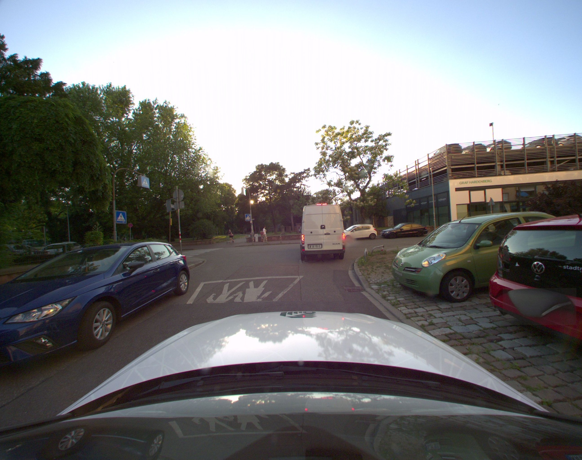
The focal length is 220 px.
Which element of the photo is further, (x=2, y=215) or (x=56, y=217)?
(x=56, y=217)

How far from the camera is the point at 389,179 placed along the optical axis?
25500mm

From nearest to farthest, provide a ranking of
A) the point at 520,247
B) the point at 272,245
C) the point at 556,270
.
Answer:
1. the point at 556,270
2. the point at 520,247
3. the point at 272,245

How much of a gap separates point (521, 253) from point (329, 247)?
272 inches

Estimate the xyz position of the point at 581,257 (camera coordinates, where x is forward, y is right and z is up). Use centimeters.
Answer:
(207, 272, -27)

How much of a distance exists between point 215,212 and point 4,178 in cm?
3168

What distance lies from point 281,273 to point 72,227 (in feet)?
115

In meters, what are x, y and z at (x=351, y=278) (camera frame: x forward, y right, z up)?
(6.75, 1.75, -1.51)

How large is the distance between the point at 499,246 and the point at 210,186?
3169 cm

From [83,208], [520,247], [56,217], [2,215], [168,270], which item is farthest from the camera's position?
[56,217]

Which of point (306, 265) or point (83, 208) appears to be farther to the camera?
point (83, 208)

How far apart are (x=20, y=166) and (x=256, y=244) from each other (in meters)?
17.8

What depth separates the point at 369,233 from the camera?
21842 mm

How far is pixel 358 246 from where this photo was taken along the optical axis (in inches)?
626

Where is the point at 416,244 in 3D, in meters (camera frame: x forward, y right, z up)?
(5.48, 3.05, -0.39)

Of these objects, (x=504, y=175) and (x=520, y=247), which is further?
(x=504, y=175)

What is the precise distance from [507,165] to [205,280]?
39359 millimetres

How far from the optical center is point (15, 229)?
6.85 metres

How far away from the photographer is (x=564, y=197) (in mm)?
8539

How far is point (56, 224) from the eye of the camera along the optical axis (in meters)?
30.0

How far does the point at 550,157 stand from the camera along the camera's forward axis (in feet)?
92.5

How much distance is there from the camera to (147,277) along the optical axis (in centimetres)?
412

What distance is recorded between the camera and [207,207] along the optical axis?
31732 mm
